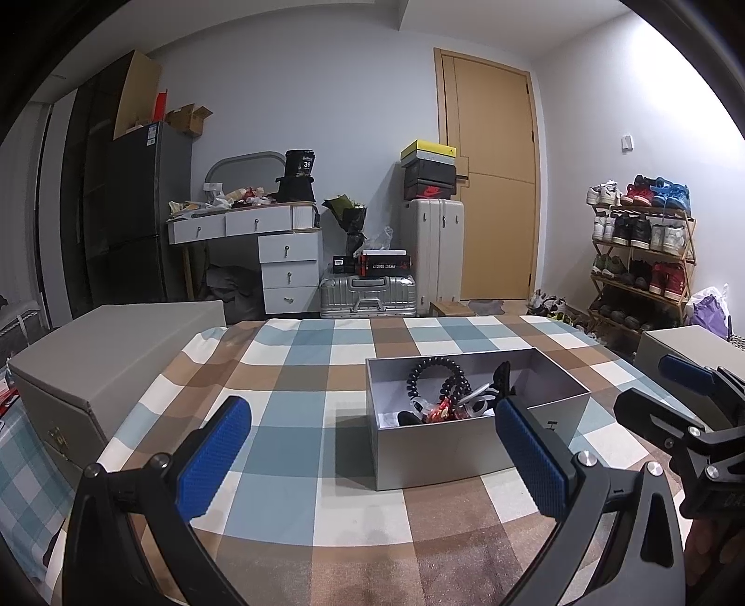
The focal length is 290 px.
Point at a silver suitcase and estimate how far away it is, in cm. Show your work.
Position in the image: (345, 295)
Opposite edges: (320, 297), (416, 295)
Span in pixels = √((416 − 320)² + (297 − 295)²) = 96 px
True span ≈ 46.8 cm
Distance = focal length × true span / span in pixels = 290 × 46.8 / 96 = 141.4 cm
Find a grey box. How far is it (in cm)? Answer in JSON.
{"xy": [417, 455], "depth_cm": 17.4}
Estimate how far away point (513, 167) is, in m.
1.87
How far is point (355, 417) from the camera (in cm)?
27.0
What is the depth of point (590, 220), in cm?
149.3
